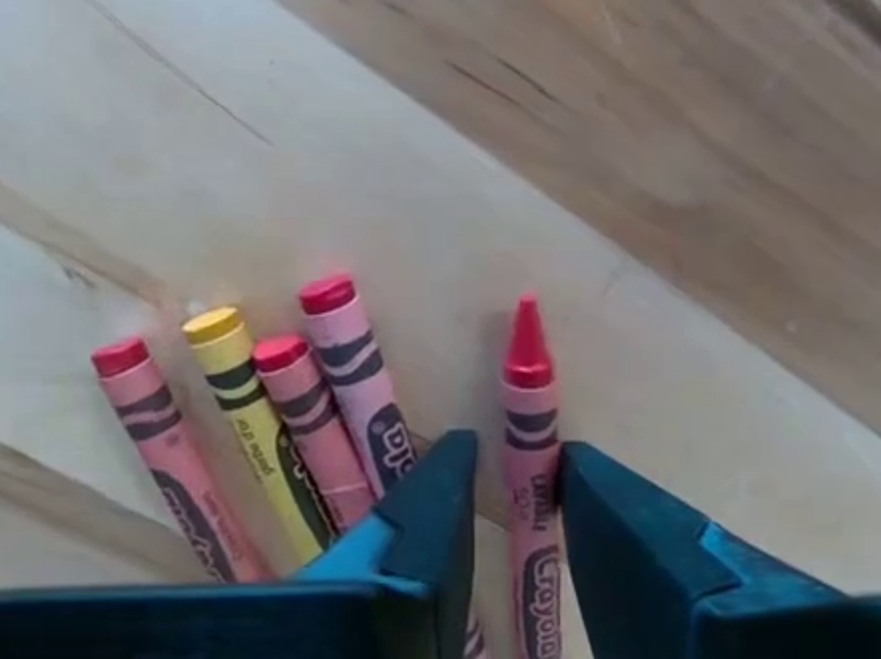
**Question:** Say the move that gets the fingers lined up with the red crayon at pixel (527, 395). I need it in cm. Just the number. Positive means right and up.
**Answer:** -0.1, 1.4

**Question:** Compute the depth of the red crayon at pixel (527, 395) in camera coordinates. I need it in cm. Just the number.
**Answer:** 10.0

